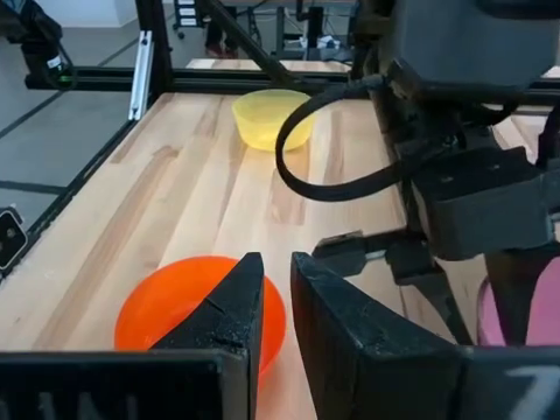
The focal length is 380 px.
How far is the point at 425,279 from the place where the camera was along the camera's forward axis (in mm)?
234

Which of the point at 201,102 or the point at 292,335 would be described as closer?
the point at 292,335

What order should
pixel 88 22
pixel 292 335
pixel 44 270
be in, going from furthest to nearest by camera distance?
pixel 88 22 → pixel 44 270 → pixel 292 335

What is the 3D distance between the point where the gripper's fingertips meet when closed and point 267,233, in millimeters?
284

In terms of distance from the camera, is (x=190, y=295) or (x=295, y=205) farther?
(x=295, y=205)

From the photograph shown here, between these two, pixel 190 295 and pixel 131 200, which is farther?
pixel 131 200

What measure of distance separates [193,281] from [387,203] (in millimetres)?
239

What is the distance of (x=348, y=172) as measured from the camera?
485 millimetres

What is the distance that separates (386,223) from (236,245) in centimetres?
15.9

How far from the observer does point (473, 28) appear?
15.3 centimetres

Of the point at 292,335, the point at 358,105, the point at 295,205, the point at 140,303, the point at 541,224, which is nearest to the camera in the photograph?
the point at 541,224

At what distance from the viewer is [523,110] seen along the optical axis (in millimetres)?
621

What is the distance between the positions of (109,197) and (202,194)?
0.366ft

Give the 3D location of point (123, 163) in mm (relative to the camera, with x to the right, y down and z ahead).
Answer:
(-211, -62, 493)

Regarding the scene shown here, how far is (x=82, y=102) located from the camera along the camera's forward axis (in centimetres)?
257.5

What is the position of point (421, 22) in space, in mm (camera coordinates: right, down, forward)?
(56, -74, 155)

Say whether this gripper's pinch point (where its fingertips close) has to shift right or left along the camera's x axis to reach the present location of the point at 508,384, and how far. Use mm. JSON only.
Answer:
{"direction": "right", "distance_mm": 21}

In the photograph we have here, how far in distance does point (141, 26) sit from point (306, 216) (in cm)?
44.3

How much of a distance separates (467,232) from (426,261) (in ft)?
0.194

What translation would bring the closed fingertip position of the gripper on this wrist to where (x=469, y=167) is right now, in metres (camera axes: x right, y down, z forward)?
(0.089, -0.038, 0.079)

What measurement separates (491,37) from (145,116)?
55.0 centimetres

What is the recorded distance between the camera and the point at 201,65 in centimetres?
75.1

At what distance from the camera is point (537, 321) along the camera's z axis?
0.275 m

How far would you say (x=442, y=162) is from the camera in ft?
0.659

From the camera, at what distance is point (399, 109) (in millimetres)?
223

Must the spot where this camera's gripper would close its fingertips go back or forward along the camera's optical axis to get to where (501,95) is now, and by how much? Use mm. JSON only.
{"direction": "forward", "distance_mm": 55}

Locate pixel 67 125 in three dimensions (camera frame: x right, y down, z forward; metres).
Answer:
(-1.345, -0.534, 2.284)
